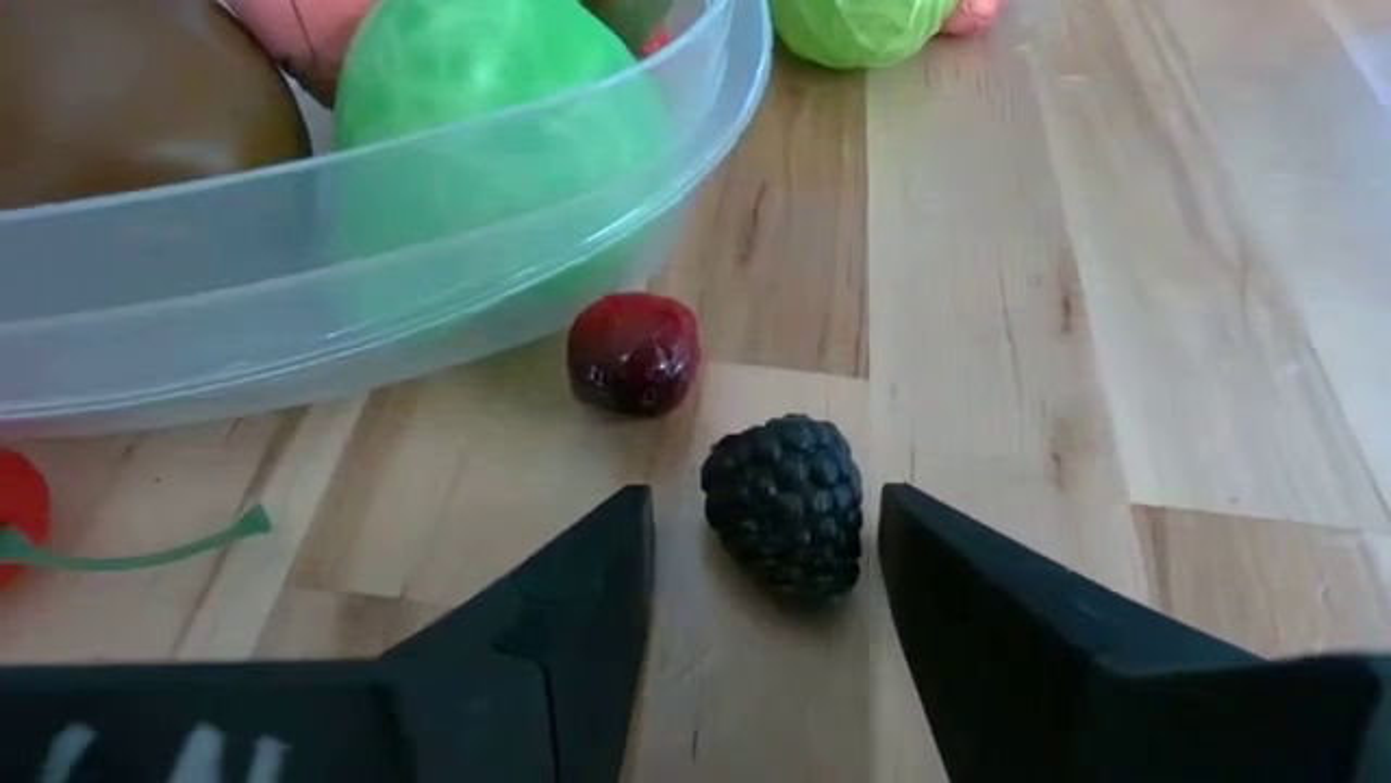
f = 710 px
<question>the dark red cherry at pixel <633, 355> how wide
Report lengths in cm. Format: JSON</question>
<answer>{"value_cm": 2.2}</answer>
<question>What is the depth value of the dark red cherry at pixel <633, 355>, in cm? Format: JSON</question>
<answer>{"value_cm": 11.2}</answer>
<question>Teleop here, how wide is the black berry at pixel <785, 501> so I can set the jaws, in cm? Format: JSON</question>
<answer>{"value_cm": 2.3}</answer>
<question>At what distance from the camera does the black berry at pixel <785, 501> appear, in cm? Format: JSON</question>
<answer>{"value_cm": 9.9}</answer>
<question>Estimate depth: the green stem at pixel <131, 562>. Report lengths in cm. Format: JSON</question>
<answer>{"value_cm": 10.4}</answer>
